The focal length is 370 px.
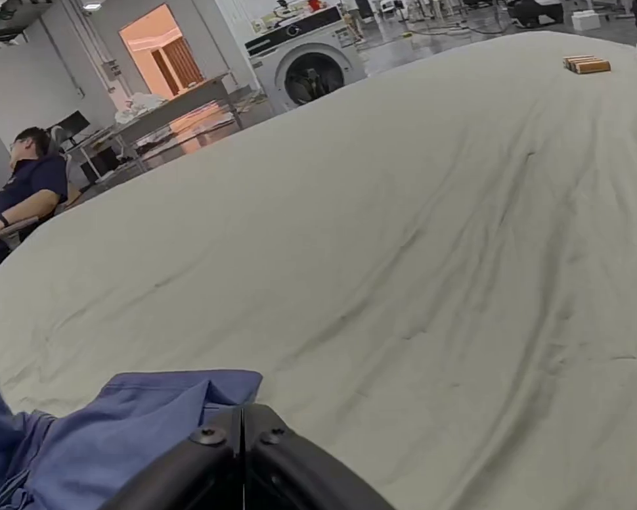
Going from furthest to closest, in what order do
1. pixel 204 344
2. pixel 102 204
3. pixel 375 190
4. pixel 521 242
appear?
pixel 102 204 → pixel 375 190 → pixel 204 344 → pixel 521 242

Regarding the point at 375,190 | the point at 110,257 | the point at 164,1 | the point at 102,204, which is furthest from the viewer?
the point at 164,1

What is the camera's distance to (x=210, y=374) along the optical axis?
0.948ft

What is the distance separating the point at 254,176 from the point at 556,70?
646 mm

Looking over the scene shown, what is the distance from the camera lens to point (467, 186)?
0.40 meters

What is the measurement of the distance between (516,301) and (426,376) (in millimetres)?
91

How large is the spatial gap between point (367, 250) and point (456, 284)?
0.11m

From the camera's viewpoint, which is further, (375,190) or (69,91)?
(69,91)

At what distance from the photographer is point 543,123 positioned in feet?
1.47

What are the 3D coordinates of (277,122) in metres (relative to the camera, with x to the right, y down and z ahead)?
(-0.106, -0.368, 0.992)

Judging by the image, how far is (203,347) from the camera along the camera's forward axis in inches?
13.32

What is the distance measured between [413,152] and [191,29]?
278.63 inches

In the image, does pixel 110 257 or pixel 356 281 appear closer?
pixel 356 281

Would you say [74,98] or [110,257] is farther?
[74,98]

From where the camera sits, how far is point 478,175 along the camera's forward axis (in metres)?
0.41

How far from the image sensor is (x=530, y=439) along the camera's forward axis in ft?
0.58

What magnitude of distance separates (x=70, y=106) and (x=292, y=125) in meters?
6.81

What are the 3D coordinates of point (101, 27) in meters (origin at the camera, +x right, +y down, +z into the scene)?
(-4.024, -4.496, 5.499)

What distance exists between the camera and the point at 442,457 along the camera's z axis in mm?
190

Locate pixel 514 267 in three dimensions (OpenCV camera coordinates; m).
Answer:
(0.161, 0.011, 0.283)

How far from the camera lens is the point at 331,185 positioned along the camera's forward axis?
524 mm

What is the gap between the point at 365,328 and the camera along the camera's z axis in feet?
0.96

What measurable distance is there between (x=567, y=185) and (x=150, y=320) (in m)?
0.48
